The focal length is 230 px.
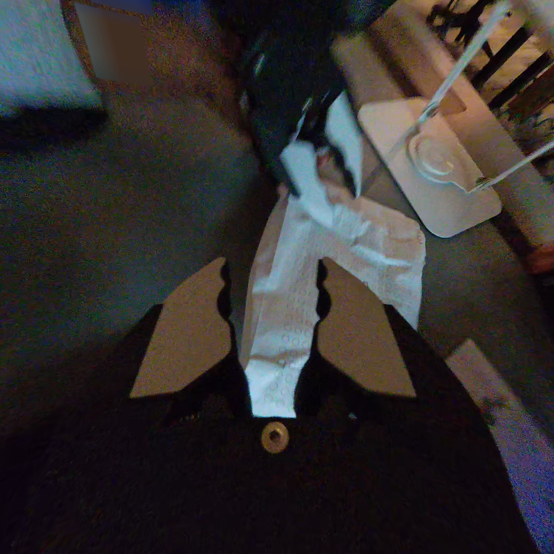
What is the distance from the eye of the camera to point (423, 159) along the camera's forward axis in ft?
1.056

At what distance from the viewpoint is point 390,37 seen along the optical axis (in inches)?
16.52

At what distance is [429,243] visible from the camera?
0.955ft

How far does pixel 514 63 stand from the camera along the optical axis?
2.155 metres

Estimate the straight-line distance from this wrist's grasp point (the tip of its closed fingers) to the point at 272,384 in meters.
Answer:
0.107

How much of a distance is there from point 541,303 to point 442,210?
178 millimetres

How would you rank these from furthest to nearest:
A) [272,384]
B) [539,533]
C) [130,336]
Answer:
[539,533] → [272,384] → [130,336]

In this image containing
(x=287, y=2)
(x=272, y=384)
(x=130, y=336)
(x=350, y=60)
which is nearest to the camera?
(x=130, y=336)

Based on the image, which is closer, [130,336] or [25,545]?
[25,545]

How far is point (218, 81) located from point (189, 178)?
0.298 feet

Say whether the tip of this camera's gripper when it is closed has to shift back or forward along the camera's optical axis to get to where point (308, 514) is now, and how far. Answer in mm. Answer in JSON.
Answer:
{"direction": "back", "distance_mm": 104}

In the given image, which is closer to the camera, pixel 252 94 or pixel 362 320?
pixel 362 320

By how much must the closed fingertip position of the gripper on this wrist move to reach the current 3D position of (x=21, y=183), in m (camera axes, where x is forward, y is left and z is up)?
(0.054, 0.215, 0.069)

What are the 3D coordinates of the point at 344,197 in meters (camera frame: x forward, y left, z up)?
(0.259, -0.075, 0.089)

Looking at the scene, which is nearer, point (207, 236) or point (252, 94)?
point (252, 94)

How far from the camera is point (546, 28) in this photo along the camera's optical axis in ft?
0.615

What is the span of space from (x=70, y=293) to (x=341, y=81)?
26.8 centimetres

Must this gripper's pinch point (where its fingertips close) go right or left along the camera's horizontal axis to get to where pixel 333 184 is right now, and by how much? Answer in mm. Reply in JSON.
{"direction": "right", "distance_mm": 66}

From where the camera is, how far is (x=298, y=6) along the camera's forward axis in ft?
0.347

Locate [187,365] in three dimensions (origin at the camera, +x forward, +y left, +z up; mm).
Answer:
(68, 26, -26)

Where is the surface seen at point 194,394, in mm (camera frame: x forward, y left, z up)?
(63, 23, -32)

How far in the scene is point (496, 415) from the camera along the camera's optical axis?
0.780ft

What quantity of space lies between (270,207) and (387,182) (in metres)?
0.172

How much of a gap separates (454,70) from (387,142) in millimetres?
101

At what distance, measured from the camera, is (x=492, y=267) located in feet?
1.008

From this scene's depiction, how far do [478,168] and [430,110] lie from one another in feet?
0.407

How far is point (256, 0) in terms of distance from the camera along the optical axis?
114 millimetres
